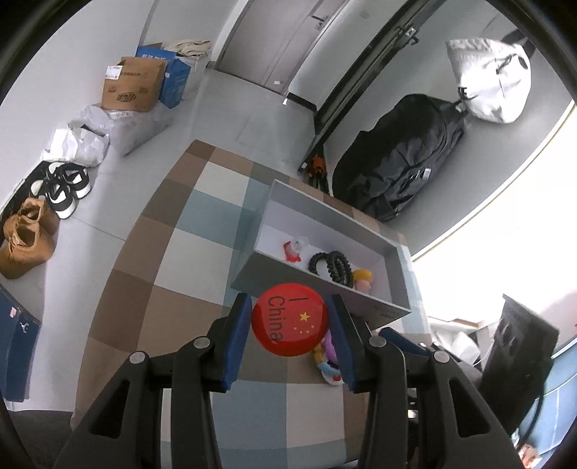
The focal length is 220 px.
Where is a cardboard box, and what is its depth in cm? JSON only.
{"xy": [143, 82], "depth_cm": 58.0}
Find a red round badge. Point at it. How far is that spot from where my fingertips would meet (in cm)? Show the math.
Where the fingertips would meet: at (287, 304), depth ~ 13.1 cm
Red round badge: at (289, 316), depth ~ 10.4 cm
Ahead = object depth - fingertip depth = 10.4 - 13.1 = -2.7 cm
Right of the fingertips ~ 0.1 cm
Down from the fingertips ~ -0.1 cm
Total distance = sqrt(ahead**2 + right**2 + down**2) = sqrt((-2.7)**2 + 0.1**2 + (-0.1)**2) = 2.7 cm
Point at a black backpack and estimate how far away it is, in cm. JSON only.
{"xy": [391, 160], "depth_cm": 48.3}
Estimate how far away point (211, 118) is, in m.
1.147
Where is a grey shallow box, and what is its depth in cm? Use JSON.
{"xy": [289, 212], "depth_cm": 24.9}
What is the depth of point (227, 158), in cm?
30.5
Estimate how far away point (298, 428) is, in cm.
14.6
